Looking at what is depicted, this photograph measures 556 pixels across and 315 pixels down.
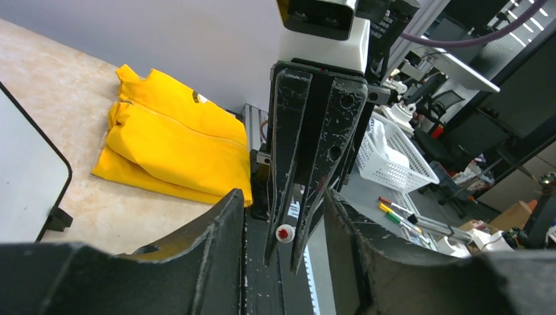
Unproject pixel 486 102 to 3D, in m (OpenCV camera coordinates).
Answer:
(2.924, -0.788, 4.022)

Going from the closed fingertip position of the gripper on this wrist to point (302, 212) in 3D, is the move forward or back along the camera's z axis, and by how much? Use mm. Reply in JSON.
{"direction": "forward", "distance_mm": 30}

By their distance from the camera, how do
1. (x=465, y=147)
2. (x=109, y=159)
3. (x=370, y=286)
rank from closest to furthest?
(x=370, y=286)
(x=109, y=159)
(x=465, y=147)

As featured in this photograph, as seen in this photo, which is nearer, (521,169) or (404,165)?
(404,165)

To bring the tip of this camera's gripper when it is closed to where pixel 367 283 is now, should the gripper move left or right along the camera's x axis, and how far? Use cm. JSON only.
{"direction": "right", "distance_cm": 2.1}

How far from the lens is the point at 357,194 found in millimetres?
770

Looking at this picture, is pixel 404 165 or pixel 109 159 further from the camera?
pixel 404 165

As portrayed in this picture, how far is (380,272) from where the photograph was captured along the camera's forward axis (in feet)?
0.198

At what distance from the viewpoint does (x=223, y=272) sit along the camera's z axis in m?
0.099

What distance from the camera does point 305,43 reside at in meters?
0.178

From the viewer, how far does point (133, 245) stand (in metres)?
0.378

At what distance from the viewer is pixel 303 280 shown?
0.472 m

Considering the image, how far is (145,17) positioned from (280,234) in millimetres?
680

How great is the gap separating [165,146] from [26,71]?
0.302 m

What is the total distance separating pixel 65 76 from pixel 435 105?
490.9 centimetres

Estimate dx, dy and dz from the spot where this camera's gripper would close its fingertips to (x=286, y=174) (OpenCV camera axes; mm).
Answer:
(2, -9, 35)

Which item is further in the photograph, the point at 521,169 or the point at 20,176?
the point at 521,169

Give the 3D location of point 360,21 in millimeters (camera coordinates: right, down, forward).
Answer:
(46, -80, 166)

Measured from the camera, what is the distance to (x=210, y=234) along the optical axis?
0.294 ft

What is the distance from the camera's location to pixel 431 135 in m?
3.987

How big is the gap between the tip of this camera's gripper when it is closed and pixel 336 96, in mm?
68

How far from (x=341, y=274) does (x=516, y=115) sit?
15.750ft

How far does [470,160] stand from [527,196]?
1238mm

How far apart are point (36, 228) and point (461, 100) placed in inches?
206.78

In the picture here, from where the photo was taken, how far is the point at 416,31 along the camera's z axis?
2.367 ft

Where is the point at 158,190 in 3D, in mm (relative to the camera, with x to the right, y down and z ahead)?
(-198, 53, 452)

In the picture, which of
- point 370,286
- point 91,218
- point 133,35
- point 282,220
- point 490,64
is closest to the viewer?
point 370,286
